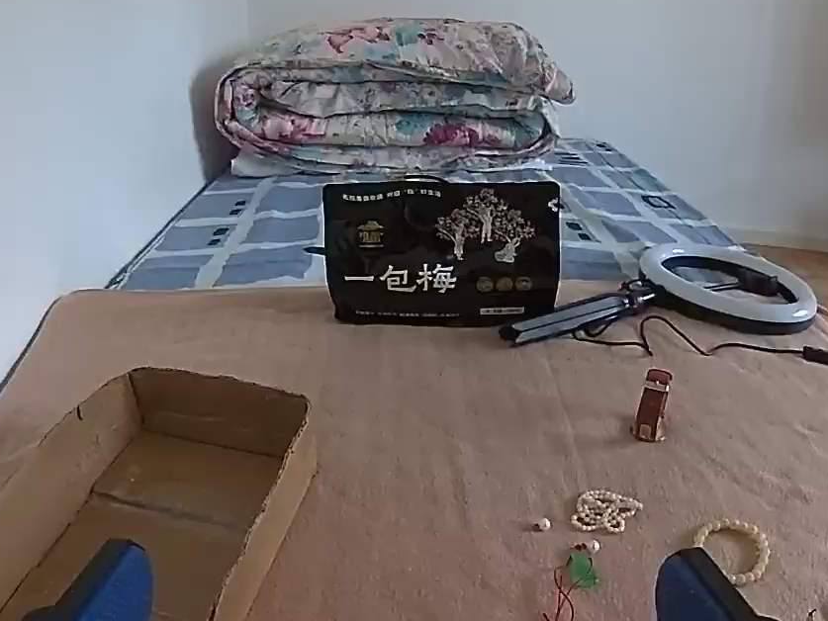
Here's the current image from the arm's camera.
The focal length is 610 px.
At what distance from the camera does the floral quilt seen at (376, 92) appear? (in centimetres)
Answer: around 114.8 centimetres
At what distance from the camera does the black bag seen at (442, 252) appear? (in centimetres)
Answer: around 59.7 centimetres
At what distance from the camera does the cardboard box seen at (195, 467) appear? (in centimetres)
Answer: around 43.6 centimetres
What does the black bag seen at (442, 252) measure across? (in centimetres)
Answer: around 14.6 centimetres
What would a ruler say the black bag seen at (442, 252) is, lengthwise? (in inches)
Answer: around 9.2 inches
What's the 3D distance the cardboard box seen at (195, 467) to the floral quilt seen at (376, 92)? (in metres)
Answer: around 0.965 metres
